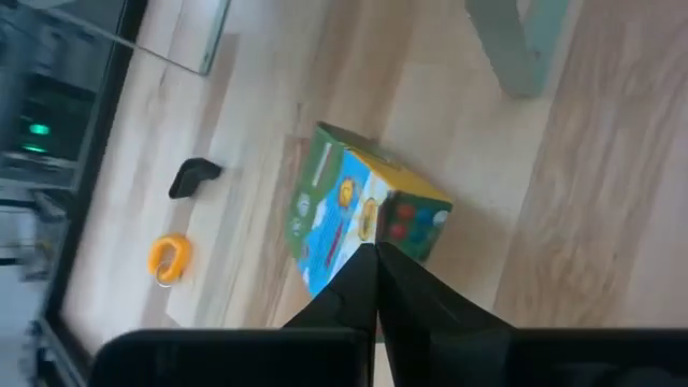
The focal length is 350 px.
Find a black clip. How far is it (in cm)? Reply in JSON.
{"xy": [195, 175], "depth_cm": 30.5}
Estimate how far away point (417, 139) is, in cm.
20.4
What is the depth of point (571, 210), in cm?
15.6
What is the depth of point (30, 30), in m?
2.26
